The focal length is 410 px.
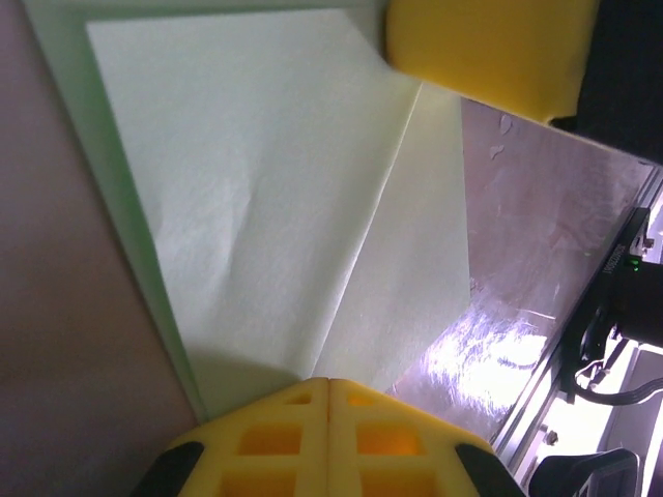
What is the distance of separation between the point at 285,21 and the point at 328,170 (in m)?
0.03

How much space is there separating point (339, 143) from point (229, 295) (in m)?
0.04

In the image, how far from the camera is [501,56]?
7.0cm

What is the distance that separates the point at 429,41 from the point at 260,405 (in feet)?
0.25

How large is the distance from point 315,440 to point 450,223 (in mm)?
82

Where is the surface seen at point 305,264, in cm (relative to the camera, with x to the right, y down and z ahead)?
(-0.4, 0.3, 8.5)

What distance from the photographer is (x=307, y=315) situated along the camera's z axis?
0.09 m

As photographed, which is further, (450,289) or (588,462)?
(588,462)

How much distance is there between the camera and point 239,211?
71 mm

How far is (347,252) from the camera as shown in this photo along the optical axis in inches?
3.68

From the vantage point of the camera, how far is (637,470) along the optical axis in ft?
0.83

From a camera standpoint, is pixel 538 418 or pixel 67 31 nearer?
pixel 67 31

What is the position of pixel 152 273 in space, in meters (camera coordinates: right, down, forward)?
(-0.026, 0.003, 0.062)

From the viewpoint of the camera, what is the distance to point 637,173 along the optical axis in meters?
0.33

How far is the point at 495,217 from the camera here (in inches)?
5.84

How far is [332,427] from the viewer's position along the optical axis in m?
0.07

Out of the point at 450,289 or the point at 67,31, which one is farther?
the point at 450,289

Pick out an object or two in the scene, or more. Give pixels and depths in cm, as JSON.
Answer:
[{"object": "paper", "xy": [259, 186], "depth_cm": 7.3}]
